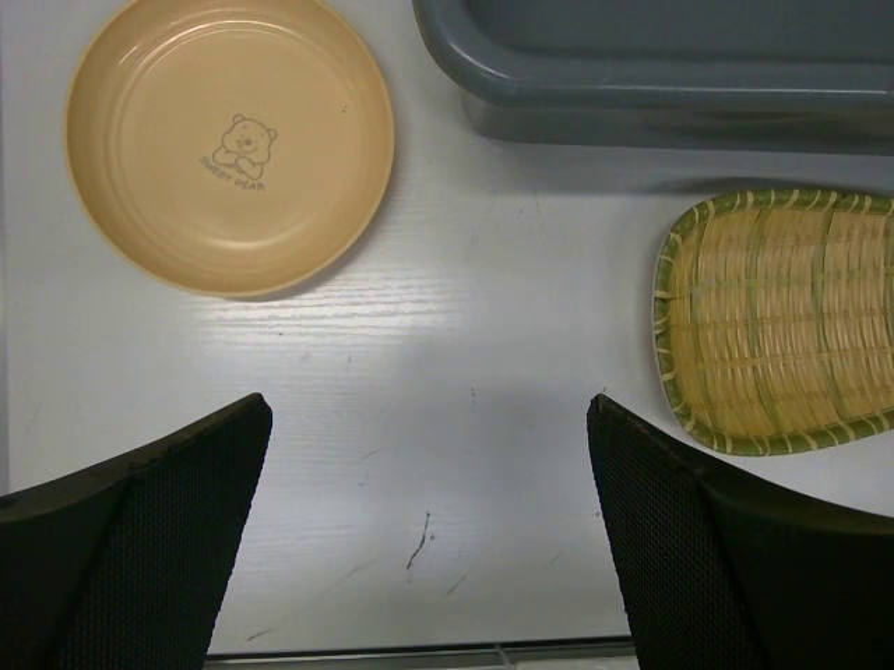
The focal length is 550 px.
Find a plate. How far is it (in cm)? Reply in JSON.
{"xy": [231, 122], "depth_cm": 34.6}
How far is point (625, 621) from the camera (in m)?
0.37
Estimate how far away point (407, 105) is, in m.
0.36
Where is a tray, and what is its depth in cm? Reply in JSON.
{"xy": [761, 73], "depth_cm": 22.1}
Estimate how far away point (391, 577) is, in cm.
36.0
